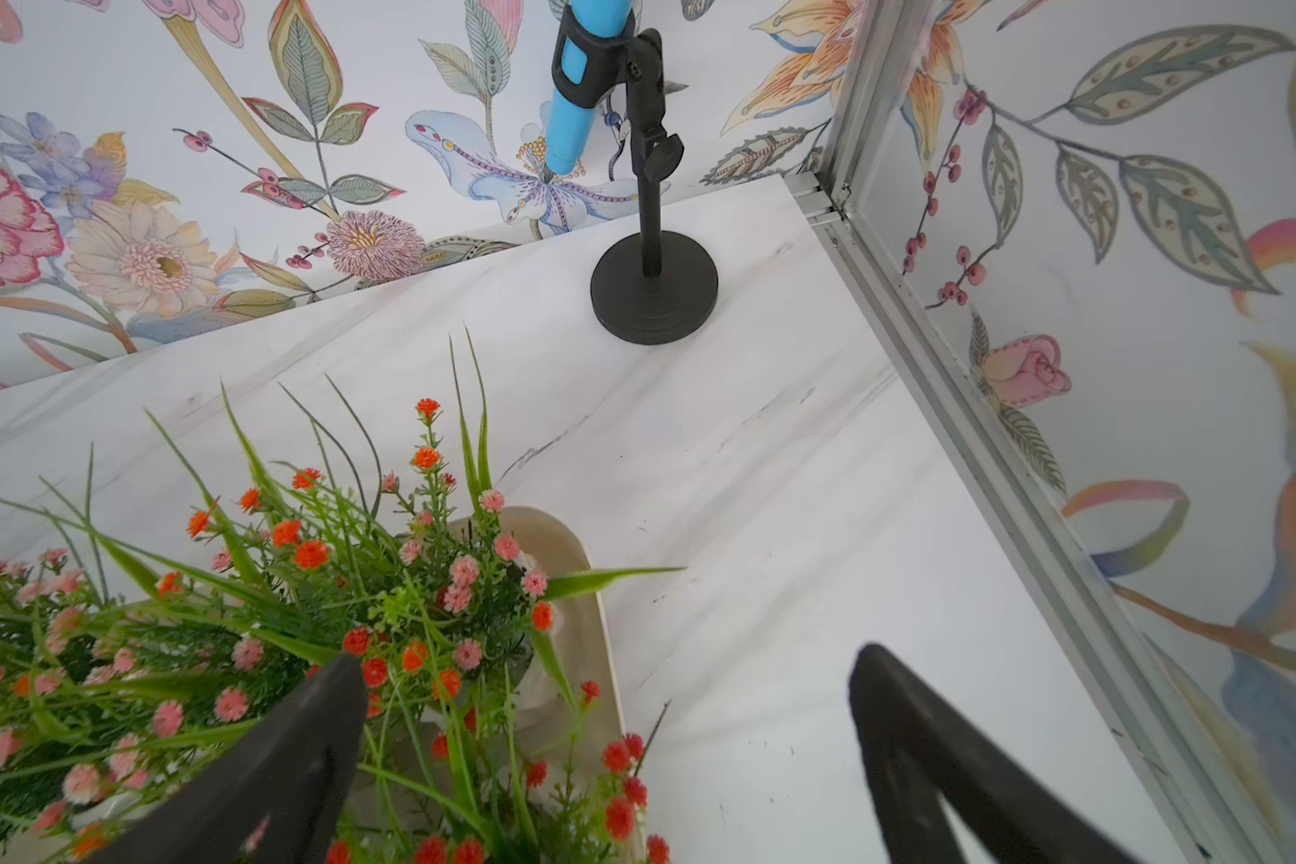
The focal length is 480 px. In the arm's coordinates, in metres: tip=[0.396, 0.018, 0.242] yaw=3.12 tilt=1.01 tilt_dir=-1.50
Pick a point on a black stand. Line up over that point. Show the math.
Black stand: pixel (654, 292)
Spot straight below the gripper: (655, 716)
Gap right in the image ≈ 0.015 m
Gap up in the image ≈ 0.289 m
Image right, in the arm's axes = (cos(yaw), sin(yaw)) = (cos(3.12), sin(3.12)) = (-1.000, 0.022)
Image up, in the arm's axes = (-sin(yaw), cos(yaw)) = (-0.022, -1.000)
Move = gap right * image right + gap up * image up = 0.015 * (-1.000, 0.022) + 0.289 * (-0.022, -1.000) = (-0.021, -0.289) m
Goal = tip + move = (0.396, 0.018) + (-0.021, -0.289) = (0.375, -0.271) m
Distance to move = sqrt((-0.021)^2 + (-0.289)^2) = 0.290 m
Lined up already (within 0.02 m)? 0.290 >= 0.02, so no
